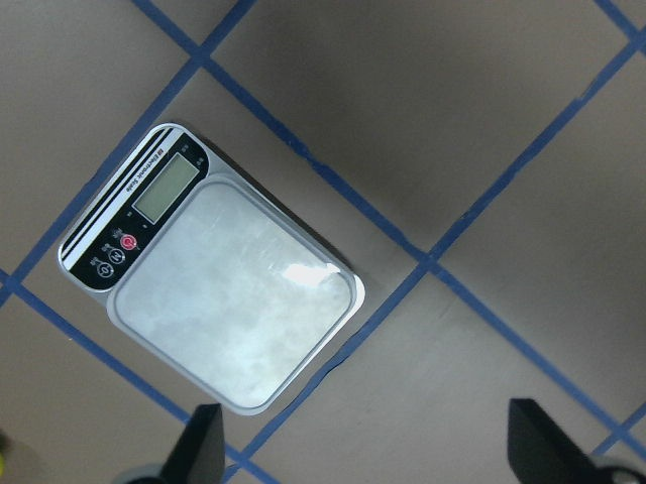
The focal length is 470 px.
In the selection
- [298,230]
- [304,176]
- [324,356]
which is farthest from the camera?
[324,356]

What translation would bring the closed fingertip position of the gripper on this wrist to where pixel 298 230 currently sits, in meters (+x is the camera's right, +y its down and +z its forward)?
(-0.033, -0.067, 0.183)

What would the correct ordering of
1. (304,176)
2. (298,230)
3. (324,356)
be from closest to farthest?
(298,230) < (304,176) < (324,356)

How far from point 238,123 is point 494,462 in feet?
1.201

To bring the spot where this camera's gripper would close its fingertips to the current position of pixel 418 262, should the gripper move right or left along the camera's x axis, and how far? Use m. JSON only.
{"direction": "right", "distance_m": 0.064}

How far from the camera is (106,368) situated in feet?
1.283

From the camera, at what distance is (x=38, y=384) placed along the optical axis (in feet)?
1.285

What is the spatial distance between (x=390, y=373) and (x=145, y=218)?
236 mm

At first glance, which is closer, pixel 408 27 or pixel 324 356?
pixel 408 27

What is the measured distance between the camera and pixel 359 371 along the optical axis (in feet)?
1.313

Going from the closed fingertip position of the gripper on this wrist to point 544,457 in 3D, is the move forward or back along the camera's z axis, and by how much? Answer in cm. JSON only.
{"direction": "back", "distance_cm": 4.0}

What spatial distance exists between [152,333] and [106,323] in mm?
62

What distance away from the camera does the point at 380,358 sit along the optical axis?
399 millimetres

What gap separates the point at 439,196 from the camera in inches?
14.87

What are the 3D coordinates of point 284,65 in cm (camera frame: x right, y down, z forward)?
(-3.2, -13.7, 35.9)

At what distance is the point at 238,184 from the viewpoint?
1.104 ft

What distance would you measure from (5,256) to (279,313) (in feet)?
0.747

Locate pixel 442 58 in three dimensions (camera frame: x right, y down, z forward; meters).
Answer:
(0.090, -0.143, 0.361)

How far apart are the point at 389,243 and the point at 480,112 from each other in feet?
0.412

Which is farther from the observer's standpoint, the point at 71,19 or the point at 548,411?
the point at 548,411

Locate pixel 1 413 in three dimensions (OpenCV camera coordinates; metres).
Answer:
(-0.275, 0.144, 0.395)

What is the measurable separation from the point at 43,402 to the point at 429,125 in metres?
0.393

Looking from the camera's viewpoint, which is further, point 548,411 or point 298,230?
point 548,411

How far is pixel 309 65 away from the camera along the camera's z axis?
35.9 cm

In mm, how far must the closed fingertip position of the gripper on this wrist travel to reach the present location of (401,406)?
265

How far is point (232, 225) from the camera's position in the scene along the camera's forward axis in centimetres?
33.9

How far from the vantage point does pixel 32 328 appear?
384 millimetres
